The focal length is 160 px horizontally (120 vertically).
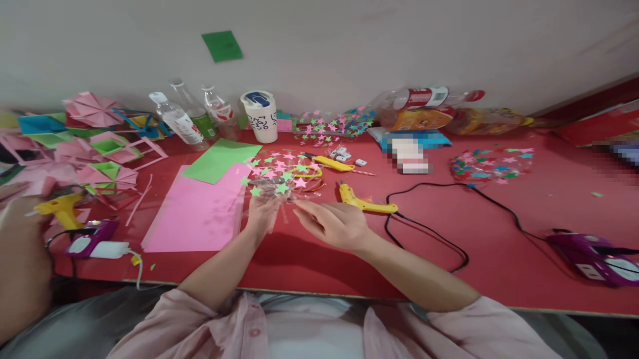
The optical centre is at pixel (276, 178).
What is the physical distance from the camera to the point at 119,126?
0.522m

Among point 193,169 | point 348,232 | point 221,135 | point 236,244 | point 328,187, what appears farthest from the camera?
point 221,135

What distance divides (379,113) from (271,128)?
13.69 inches

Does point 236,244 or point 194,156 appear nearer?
point 236,244

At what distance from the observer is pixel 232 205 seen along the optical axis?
1.323 feet

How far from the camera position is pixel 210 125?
497 mm

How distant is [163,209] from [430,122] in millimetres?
801

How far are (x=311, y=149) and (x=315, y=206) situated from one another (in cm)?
35.9

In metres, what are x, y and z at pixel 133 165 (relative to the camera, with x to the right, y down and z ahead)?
(-0.481, -0.060, 0.531)

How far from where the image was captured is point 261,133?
48.2 centimetres

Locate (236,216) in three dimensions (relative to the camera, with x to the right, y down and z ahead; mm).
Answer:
(-97, 122, 388)

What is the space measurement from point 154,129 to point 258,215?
0.565m

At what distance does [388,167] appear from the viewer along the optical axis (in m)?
0.438

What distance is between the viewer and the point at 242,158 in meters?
0.500

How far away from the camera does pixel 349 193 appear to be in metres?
0.380

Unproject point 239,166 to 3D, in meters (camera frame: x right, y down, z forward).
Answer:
(-0.112, -0.046, 0.481)

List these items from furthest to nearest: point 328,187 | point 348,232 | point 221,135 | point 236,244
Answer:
1. point 221,135
2. point 328,187
3. point 236,244
4. point 348,232

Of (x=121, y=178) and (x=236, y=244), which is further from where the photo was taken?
(x=121, y=178)

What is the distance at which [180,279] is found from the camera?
324 mm

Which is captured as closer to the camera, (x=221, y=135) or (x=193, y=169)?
(x=193, y=169)

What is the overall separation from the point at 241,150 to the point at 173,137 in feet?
0.949

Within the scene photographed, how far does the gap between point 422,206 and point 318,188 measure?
0.792 ft

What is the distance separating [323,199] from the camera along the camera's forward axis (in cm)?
40.0
